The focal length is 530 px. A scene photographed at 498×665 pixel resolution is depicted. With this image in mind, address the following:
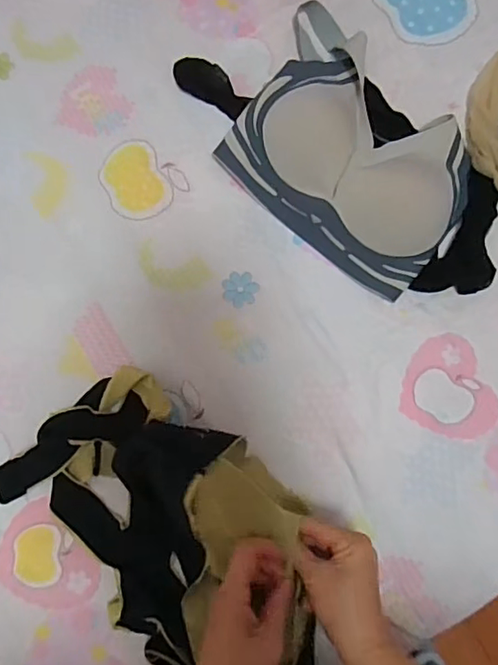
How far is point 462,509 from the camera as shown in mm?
554

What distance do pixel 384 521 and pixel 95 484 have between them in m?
0.289

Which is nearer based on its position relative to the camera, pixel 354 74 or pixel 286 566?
pixel 286 566

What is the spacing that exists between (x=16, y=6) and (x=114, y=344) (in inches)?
16.49

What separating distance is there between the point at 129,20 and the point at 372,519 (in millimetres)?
605

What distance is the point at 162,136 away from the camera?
1.885 feet

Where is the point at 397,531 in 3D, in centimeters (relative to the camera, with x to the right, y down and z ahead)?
(14.6, 19.4, 55.1)

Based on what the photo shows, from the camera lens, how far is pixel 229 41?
1.922 ft

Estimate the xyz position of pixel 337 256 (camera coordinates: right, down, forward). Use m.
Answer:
(0.094, -0.083, 0.560)

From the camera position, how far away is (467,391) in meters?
0.561

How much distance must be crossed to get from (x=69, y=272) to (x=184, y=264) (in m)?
0.123

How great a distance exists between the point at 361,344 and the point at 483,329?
0.131 m

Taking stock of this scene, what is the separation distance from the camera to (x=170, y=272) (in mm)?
563

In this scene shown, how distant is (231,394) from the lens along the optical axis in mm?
553

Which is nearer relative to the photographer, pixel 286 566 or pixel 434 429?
pixel 286 566

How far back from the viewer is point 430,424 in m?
0.557

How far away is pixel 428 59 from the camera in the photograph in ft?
1.947

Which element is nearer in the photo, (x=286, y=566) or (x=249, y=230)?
(x=286, y=566)

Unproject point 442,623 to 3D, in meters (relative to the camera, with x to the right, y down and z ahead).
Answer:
(0.186, 0.277, 0.547)

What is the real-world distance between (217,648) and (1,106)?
57.5cm

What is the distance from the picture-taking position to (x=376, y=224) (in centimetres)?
55.1
